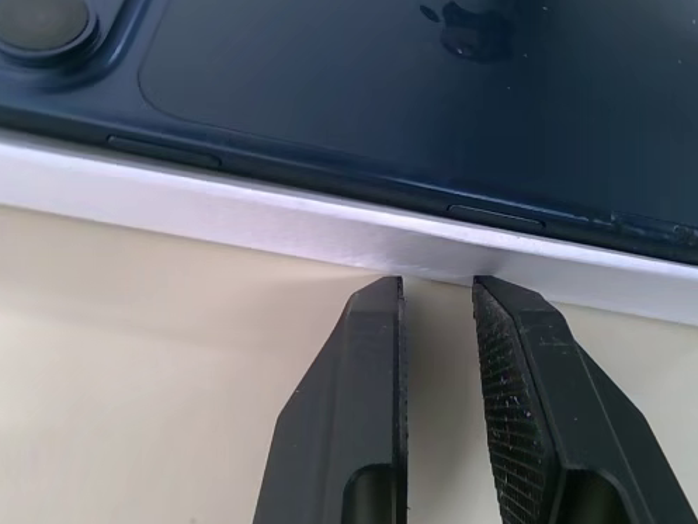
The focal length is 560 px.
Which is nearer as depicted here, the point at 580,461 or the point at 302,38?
the point at 580,461

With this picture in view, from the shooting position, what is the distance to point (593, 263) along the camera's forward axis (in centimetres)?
8.8

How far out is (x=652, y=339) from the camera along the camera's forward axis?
4.29 inches

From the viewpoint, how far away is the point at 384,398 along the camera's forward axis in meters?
0.063

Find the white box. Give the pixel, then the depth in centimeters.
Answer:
(358,236), 9.1 centimeters

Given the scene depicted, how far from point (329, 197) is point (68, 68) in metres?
0.045

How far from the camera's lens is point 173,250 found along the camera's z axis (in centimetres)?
10.1

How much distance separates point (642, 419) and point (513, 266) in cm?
3.5

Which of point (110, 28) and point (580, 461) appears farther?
point (110, 28)

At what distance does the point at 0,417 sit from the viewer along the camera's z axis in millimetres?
91

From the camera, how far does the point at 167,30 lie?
0.307ft

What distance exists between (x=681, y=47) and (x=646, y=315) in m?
0.062

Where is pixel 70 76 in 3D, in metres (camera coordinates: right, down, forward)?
(-0.043, -0.029, 0.087)

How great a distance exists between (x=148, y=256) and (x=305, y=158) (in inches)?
1.40

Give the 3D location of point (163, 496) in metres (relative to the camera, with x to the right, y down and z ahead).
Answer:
(-0.028, 0.036, 0.088)

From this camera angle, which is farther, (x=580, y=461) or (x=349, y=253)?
(x=349, y=253)

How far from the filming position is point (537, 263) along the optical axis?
0.090 m

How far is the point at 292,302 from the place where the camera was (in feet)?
0.331
